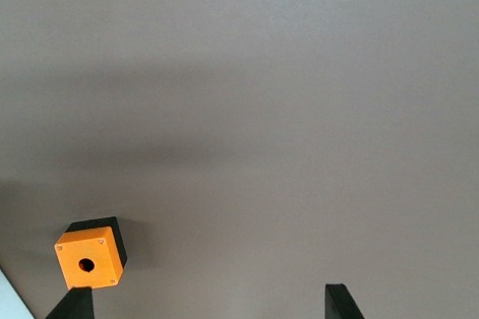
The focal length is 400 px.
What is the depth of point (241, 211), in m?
0.601
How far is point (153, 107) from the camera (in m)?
0.549
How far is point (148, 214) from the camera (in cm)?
59.8
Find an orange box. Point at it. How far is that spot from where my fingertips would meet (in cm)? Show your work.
Where the fingertips would meet: at (209, 291), depth ≈ 16.4 cm
Orange box: at (92, 262), depth ≈ 56.5 cm
Ahead = object depth − fingertip depth = 56.5 − 16.4 = 40.1 cm
Right of the fingertips ≈ -19.6 cm
Down from the fingertips ≈ 10.6 cm
Distance = √(ahead² + right² + down²) = √(40.1² + (-19.6)² + 10.6²) = 45.9 cm
